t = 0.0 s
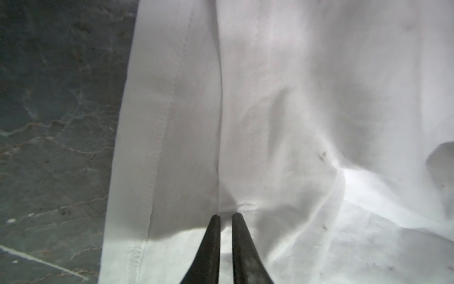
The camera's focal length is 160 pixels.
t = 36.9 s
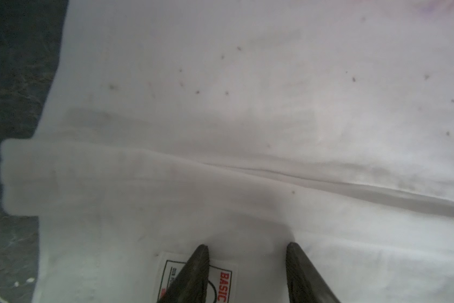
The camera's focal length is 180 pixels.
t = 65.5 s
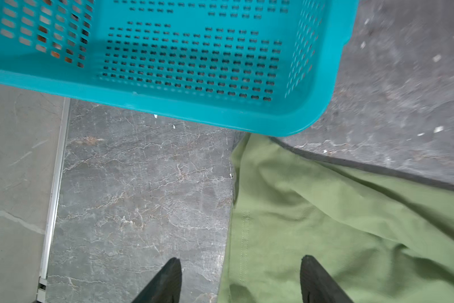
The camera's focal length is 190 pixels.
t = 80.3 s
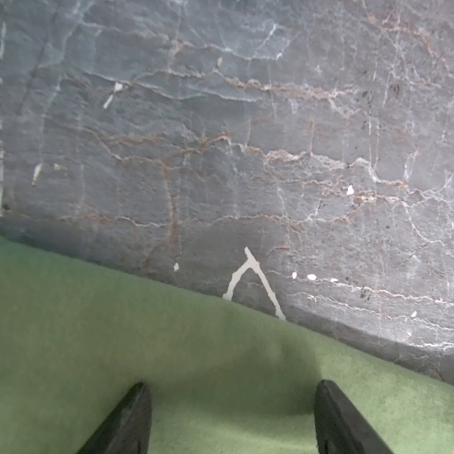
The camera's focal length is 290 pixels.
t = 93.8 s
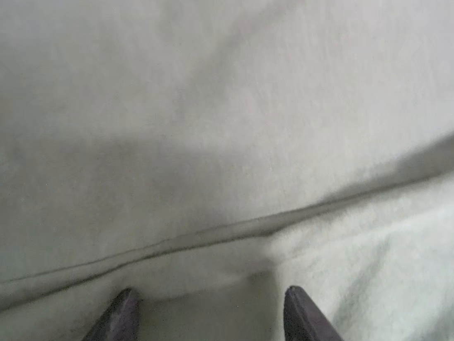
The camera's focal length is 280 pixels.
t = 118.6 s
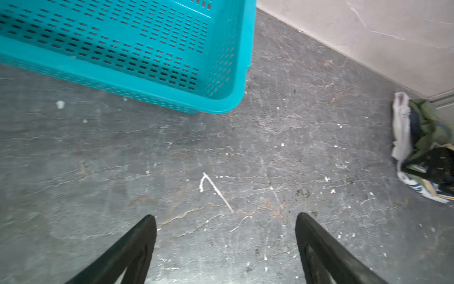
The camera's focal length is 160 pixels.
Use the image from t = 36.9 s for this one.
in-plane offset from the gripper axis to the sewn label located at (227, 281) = Left: 10 millimetres / down: 13 millimetres.
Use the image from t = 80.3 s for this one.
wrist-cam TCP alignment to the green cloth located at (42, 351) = Left: 54 millimetres / up: 24 millimetres.
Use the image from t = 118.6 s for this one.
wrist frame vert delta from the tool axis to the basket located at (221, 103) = Up: 45 millimetres.
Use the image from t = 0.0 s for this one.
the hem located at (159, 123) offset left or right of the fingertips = Left: 34 millimetres.
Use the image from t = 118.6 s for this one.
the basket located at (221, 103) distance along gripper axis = 94 millimetres.
